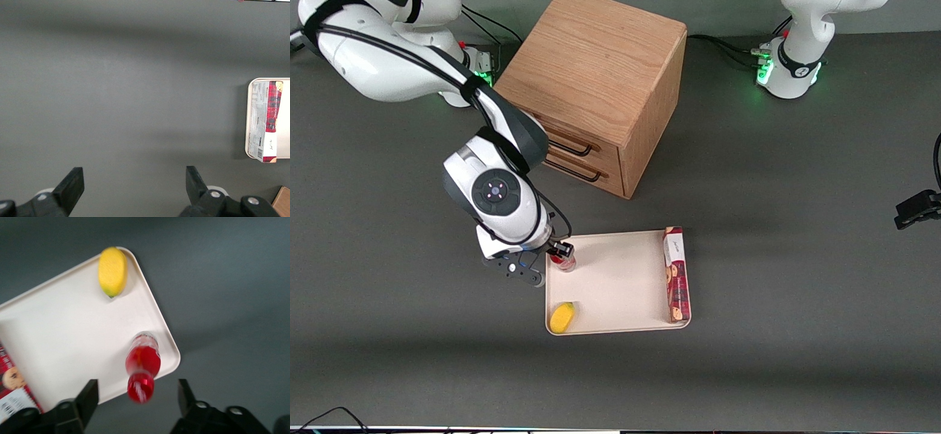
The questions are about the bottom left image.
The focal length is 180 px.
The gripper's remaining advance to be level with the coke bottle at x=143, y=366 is 2in.
